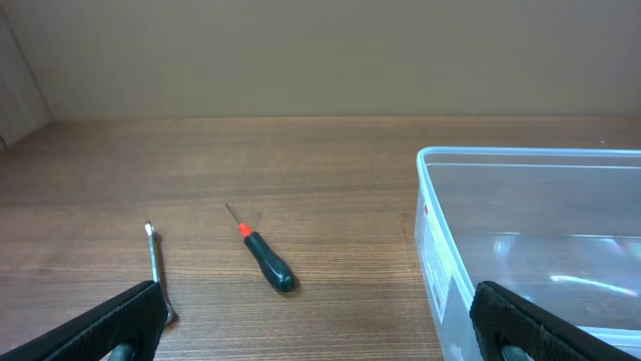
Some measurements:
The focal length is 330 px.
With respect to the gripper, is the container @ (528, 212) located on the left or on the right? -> right
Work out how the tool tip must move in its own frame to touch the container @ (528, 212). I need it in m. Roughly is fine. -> 0.21 m to the right, then 0.10 m down, then 0.21 m forward
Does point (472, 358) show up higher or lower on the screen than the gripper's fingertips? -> lower
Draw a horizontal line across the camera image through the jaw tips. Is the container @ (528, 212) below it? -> no
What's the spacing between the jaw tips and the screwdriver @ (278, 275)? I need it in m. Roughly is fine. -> 0.20 m
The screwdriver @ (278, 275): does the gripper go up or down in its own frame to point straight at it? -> down
